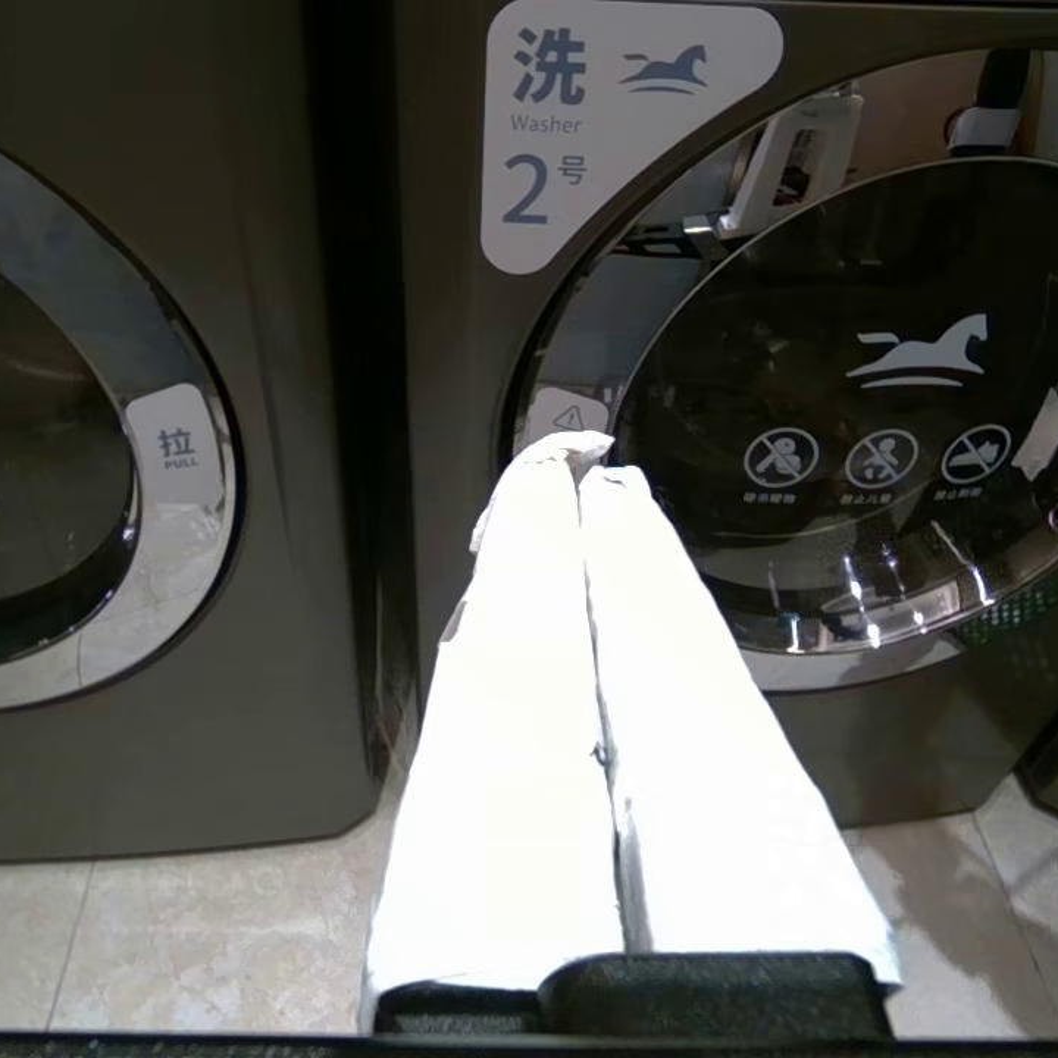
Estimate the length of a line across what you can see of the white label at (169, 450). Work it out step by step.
Real span ~ 5.5 cm
Endpoints: (137, 458), (215, 441)
Apparent span = sqrt((215 - 137)**2 + (458 - 441)**2) = 80 px
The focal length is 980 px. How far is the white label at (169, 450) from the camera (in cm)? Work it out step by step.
Distance = focal length * real span / apparent span = 980 * 5.5 / 80 = 67.4 cm
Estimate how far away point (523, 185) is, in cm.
54.9
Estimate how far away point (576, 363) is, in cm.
64.1
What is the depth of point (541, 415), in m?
0.67
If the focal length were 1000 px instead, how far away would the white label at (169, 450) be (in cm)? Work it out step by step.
Distance = focal length * real span / apparent span = 1000 * 5.5 / 80 = 68.8 cm
